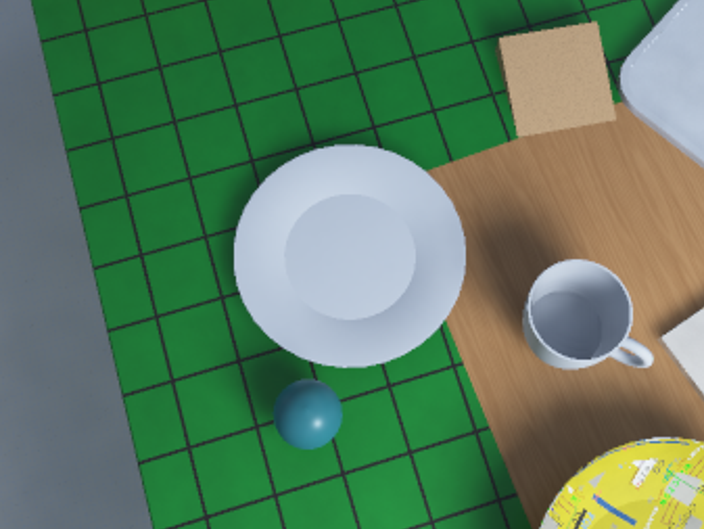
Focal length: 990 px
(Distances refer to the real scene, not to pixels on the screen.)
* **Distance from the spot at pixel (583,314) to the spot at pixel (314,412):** 25.5 cm
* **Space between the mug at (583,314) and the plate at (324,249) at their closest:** 5.8 cm
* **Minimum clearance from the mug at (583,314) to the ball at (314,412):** 16.5 cm
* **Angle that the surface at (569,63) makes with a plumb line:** 75°
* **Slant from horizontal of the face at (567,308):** 0°
